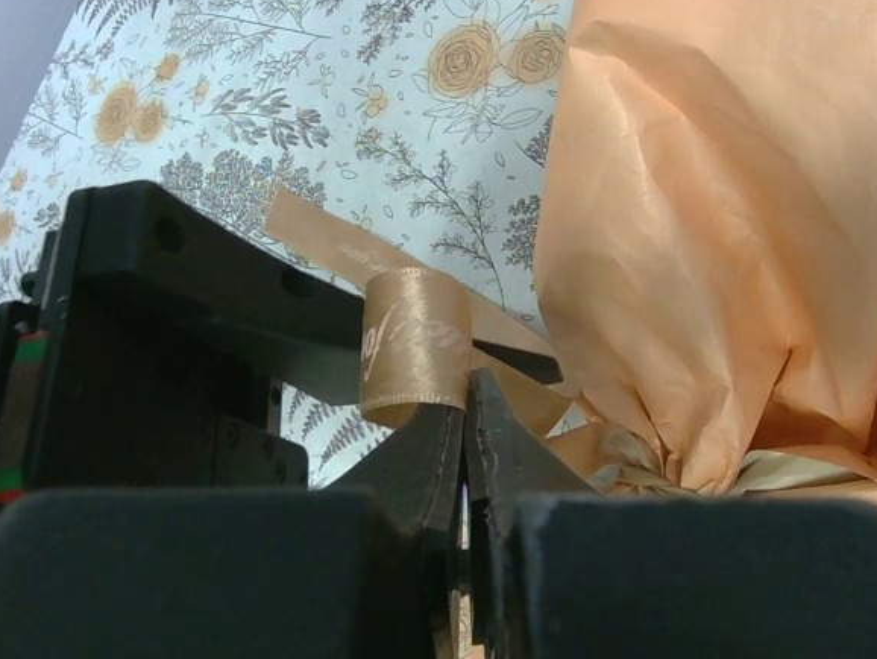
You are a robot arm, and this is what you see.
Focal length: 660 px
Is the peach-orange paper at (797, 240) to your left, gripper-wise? Nope.
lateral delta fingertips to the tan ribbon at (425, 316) Left 0.8 cm.
